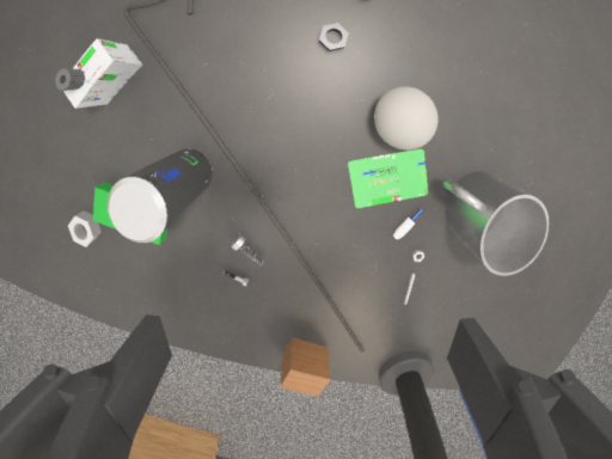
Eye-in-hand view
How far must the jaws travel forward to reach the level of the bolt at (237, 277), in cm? The bolt at (237, 277) lies ahead of the gripper tips, along the gripper axis, by 25.7 cm.
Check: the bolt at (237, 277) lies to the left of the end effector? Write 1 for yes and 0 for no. 1
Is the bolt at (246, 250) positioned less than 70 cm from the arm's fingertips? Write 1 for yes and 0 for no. 1
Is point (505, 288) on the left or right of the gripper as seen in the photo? To reach point (505, 288), the hand has to go right.
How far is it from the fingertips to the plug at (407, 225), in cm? Right now, the plug at (407, 225) is 28.7 cm from the gripper tips.
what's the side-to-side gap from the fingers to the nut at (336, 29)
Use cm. The side-to-side move that centers the gripper on the nut at (336, 29) is 2.4 cm right.
